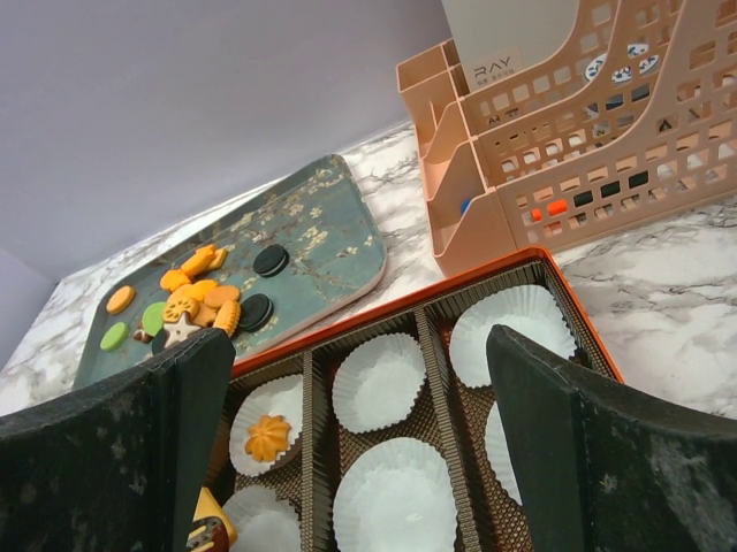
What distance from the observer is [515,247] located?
38.7cm

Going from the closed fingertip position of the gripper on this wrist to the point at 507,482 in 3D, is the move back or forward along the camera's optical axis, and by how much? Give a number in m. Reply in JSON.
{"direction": "forward", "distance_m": 0.130}

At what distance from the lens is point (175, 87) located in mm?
639

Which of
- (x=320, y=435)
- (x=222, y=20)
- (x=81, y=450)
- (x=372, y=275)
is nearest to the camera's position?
(x=81, y=450)

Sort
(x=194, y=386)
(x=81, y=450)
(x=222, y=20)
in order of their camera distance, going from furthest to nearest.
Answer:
(x=222, y=20)
(x=194, y=386)
(x=81, y=450)

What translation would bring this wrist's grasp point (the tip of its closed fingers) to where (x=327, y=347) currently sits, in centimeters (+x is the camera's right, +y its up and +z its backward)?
(-3.2, -3.9, -23.8)

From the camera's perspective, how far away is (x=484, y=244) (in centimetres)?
38.3

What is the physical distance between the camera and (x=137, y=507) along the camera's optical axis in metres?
0.09

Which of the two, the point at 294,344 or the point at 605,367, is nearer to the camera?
the point at 605,367

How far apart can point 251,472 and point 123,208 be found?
0.61 m

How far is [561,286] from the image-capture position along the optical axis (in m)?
0.31

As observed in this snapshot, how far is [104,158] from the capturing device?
72.1cm

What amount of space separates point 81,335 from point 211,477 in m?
0.48

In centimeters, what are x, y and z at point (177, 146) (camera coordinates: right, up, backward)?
(-30.6, 21.0, -70.6)

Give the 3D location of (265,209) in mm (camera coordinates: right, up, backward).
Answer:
(-161, 105, -679)

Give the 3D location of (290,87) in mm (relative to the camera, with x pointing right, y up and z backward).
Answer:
(-116, 272, -638)

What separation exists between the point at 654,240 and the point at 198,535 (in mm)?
396

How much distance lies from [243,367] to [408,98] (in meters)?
0.36

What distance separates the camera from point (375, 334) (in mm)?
381

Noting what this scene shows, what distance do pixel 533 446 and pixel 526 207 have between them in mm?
284

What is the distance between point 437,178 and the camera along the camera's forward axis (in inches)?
19.72

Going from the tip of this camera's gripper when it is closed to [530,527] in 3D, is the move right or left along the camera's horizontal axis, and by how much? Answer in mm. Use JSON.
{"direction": "right", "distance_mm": 45}

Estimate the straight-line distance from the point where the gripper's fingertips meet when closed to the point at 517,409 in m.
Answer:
0.06

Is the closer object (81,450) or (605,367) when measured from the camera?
(81,450)

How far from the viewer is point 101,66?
0.62 metres

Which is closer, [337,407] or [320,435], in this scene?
[320,435]

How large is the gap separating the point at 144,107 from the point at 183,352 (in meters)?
0.67
